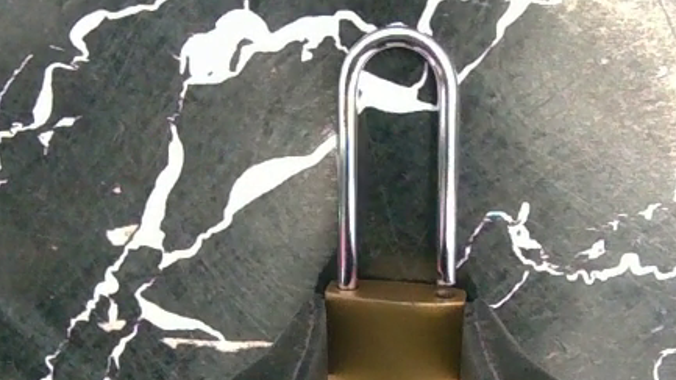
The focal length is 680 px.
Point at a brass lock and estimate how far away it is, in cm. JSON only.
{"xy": [394, 319], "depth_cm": 14.1}
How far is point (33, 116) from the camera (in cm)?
14.7
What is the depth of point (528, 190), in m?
0.143
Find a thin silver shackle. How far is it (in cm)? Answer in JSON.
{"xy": [394, 38], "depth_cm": 13.6}
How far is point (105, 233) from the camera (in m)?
0.155
